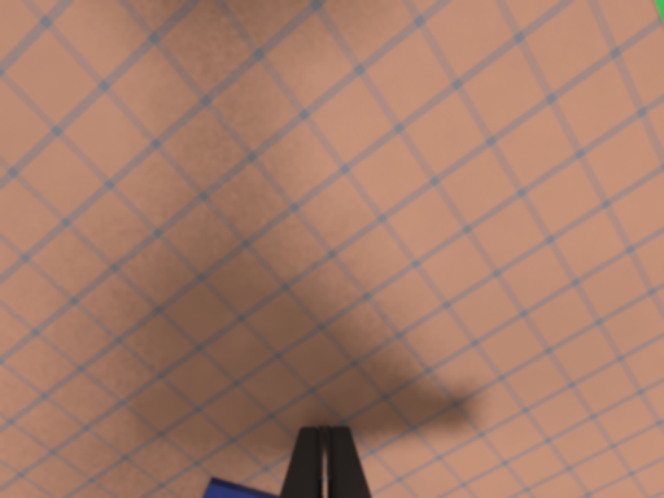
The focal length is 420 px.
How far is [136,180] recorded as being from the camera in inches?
4.09

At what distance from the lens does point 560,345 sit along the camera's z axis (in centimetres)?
12.5

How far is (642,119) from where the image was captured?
10.1 cm

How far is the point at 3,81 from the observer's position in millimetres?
95

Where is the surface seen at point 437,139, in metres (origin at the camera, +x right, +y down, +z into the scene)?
(0.026, -0.027, 0.102)

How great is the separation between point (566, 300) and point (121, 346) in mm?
129

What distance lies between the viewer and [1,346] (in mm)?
121

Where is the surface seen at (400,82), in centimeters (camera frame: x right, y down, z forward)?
(1.6, -3.9, 9.7)

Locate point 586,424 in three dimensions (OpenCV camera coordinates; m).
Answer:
(0.083, 0.058, 0.137)

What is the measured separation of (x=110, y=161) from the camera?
10.2 cm

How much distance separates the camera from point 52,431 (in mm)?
133

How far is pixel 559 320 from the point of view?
0.122m

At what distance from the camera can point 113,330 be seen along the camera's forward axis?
0.119m
